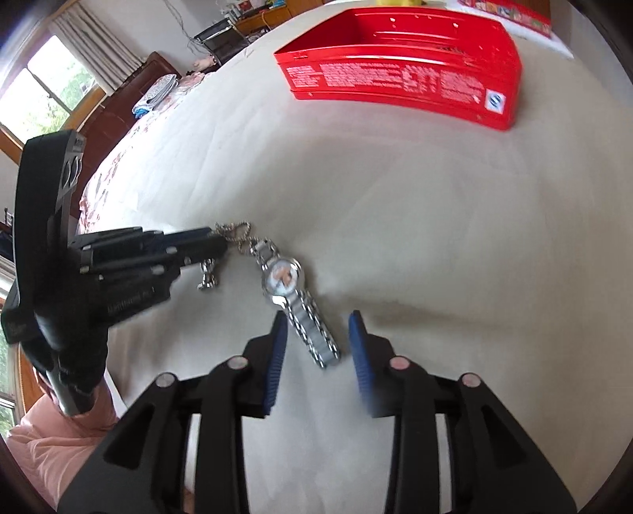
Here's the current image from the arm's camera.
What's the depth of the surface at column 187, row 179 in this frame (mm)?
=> Approximately 256 millimetres.
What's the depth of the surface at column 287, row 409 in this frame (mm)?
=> Approximately 128 millimetres.
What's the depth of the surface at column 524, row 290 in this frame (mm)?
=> Approximately 108 millimetres.
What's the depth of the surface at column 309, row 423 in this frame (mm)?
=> Approximately 121 millimetres.
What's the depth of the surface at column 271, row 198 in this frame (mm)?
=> Approximately 194 millimetres.
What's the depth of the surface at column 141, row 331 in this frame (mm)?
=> Approximately 191 millimetres.
